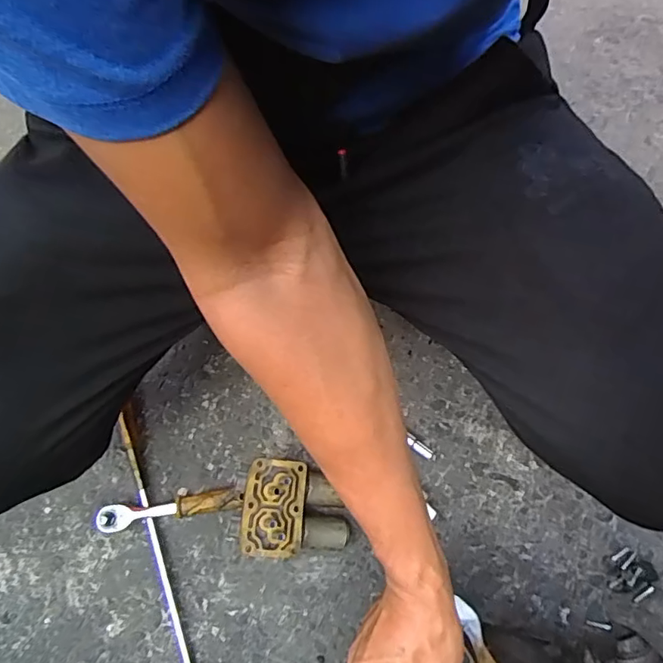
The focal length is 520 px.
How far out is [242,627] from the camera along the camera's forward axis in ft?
1.94

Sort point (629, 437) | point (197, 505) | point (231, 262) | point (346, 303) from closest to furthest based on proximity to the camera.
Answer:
point (231, 262) < point (346, 303) < point (629, 437) < point (197, 505)

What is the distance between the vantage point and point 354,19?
0.26 m

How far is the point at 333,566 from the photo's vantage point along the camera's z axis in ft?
1.99

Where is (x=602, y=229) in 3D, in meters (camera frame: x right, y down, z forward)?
(0.187, -0.070, 0.362)

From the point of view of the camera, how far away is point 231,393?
67.0cm

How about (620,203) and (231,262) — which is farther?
(620,203)

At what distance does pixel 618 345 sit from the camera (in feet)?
1.17

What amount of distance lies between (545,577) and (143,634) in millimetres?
461

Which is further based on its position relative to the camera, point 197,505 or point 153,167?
point 197,505

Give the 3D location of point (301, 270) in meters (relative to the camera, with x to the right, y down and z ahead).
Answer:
(-0.017, -0.035, 0.301)

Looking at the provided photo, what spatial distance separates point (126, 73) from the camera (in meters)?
0.19

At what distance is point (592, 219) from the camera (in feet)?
1.19

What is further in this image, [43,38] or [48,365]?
[48,365]

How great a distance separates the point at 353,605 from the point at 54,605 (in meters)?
0.34

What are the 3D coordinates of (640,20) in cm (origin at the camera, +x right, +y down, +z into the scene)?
(47.0, -47.3, 79.5)

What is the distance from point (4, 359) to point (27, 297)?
0.157ft

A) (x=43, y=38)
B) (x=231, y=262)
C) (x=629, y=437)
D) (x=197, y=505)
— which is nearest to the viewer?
(x=43, y=38)

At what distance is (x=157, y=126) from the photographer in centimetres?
20.9

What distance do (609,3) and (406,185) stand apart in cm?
67.7

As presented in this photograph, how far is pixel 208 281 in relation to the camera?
0.29 metres

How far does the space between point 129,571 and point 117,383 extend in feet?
1.01

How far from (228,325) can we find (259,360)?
1.06 inches
